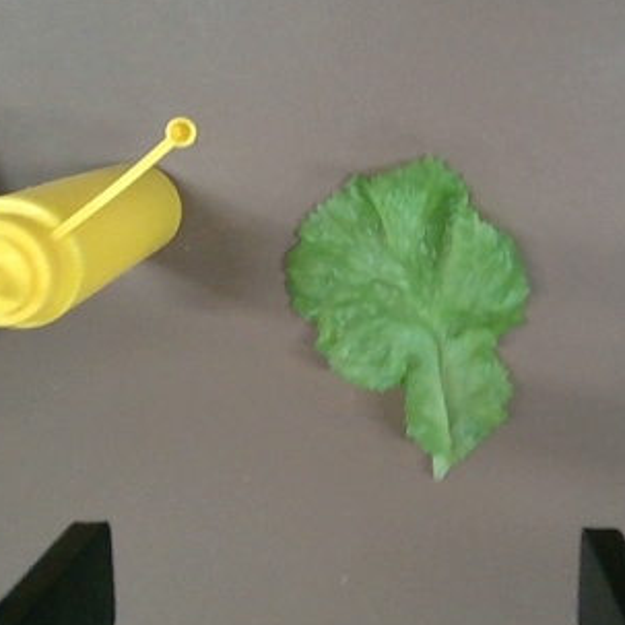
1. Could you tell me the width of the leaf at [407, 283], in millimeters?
144 mm
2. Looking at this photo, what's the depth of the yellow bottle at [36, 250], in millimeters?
266 mm
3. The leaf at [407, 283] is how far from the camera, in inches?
15.8 in
